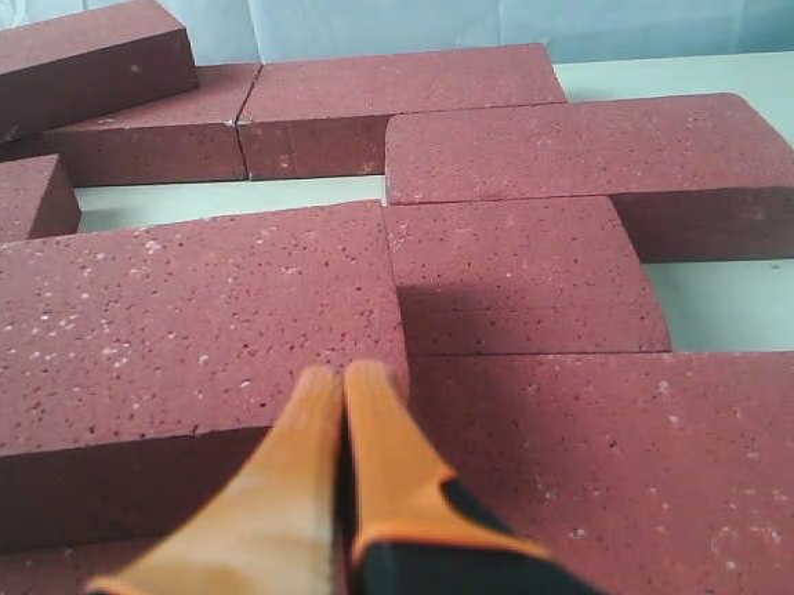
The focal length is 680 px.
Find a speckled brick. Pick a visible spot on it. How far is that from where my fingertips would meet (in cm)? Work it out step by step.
Where the fingertips would meet: pixel (346, 415), depth ~ 12.0 cm
Speckled brick: pixel (71, 356), depth ~ 24.1 cm
Forward = object depth - fingertip depth = 24.1 - 12.0 = 12.1 cm
Right of the fingertips ~ -9.8 cm
Down from the fingertips ~ 1.1 cm
Total distance = sqrt(forward**2 + right**2 + down**2) = sqrt(12.1**2 + (-9.8)**2 + 1.1**2) = 15.6 cm
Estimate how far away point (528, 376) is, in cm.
27.9
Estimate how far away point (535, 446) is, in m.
0.252
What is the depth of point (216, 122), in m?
0.504
